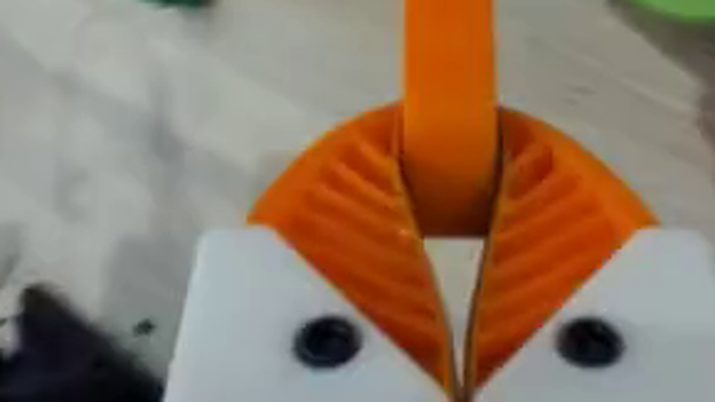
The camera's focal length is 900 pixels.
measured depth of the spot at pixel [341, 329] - 6.0 inches.
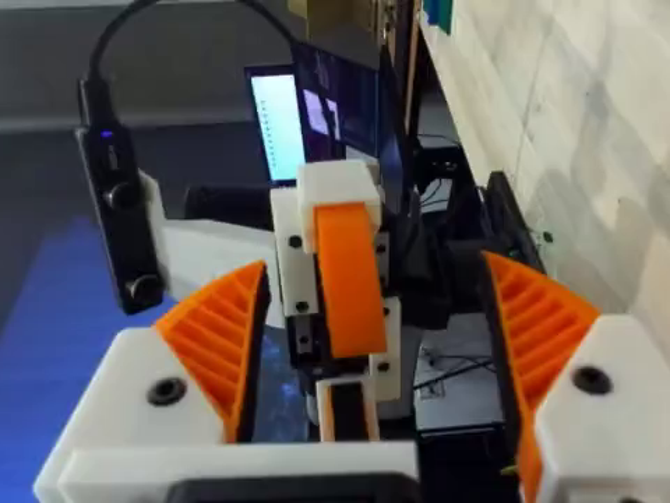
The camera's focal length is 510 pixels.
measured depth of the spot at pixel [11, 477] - 83.0 inches.
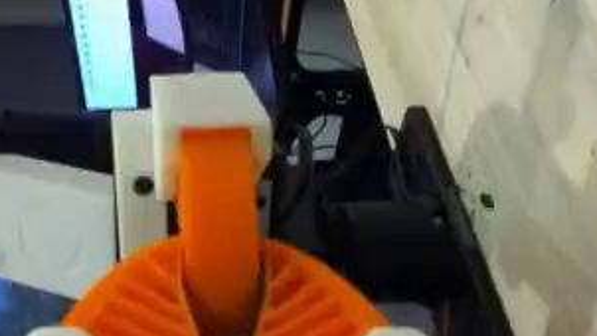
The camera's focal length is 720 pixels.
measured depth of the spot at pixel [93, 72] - 82.4 inches.
